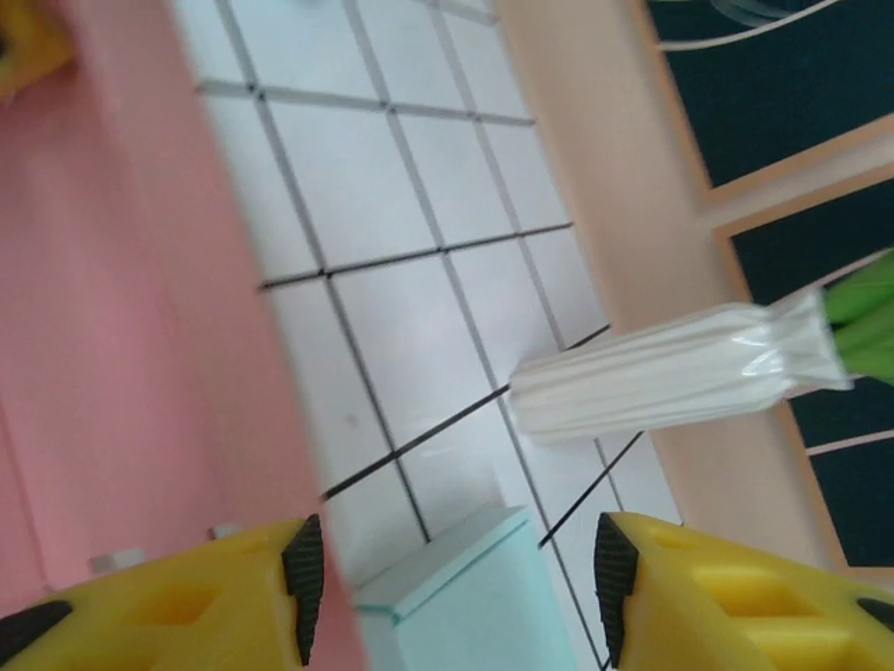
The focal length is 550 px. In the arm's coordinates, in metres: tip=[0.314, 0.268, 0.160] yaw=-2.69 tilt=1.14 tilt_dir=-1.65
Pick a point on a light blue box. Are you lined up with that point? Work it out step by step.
Light blue box: at (470, 604)
Where the gripper would land if lowered straight down: (132, 574)
Gap right in the picture ≈ 0.126 m
Gap up in the picture ≈ -0.011 m
Picture right, in the arm's axes = (cos(yaw), sin(yaw)) = (cos(-2.69), sin(-2.69)) = (-0.900, -0.436)
Picture up, in the arm's axes = (-sin(yaw), cos(yaw)) = (0.436, -0.900)
Move = gap right * picture right + gap up * picture up = 0.126 * (-0.900, -0.436) + (-0.011) * (0.436, -0.900) = (-0.118, -0.045) m
Goal = tip + move = (0.314, 0.268) + (-0.118, -0.045) = (0.196, 0.223) m
Distance to move = sqrt((-0.118)^2 + (-0.045)^2) = 0.126 m
Lined up (within 0.02 m)? 0.126 >= 0.02, so no
